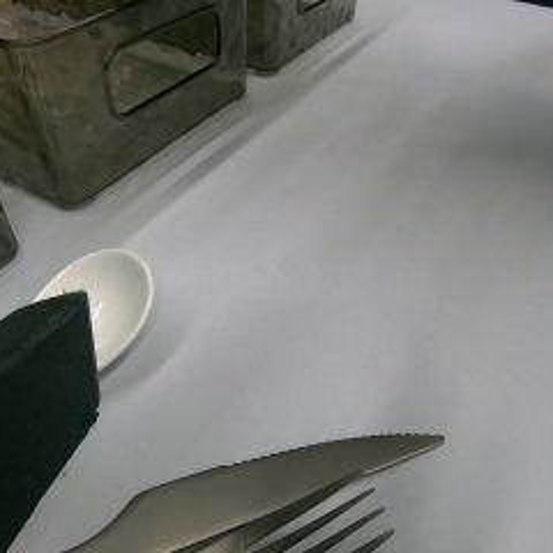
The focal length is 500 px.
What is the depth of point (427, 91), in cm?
34.5
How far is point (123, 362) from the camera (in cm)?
17.8
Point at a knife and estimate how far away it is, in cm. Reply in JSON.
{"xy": [192, 510], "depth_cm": 14.4}
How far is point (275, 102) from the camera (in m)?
0.318
